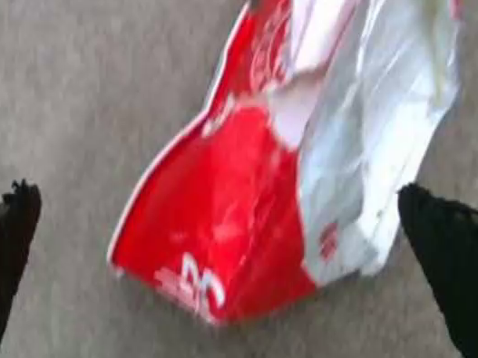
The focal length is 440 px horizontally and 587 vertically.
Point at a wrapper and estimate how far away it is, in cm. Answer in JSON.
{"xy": [264, 204], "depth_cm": 13.4}
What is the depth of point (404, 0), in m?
0.14
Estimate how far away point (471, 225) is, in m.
0.10
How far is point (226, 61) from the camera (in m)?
0.18
